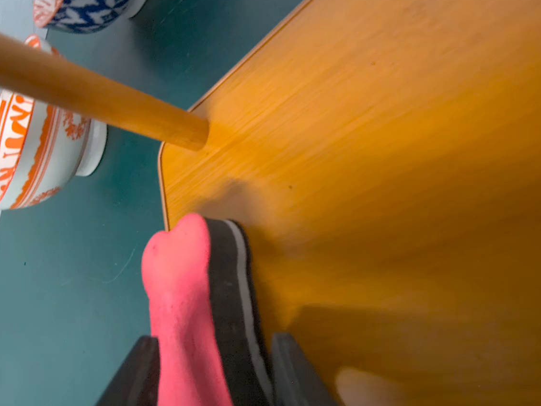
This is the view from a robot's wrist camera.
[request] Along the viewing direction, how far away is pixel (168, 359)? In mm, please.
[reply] roughly 93 millimeters
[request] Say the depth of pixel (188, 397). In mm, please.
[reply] roughly 88 millimeters
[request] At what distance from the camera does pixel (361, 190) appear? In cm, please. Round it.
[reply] roughly 10 centimeters
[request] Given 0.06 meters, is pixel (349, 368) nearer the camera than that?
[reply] no
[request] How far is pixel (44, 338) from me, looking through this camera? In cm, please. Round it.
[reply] roughly 22 centimeters
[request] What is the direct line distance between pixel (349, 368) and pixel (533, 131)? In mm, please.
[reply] roughly 69 millimeters
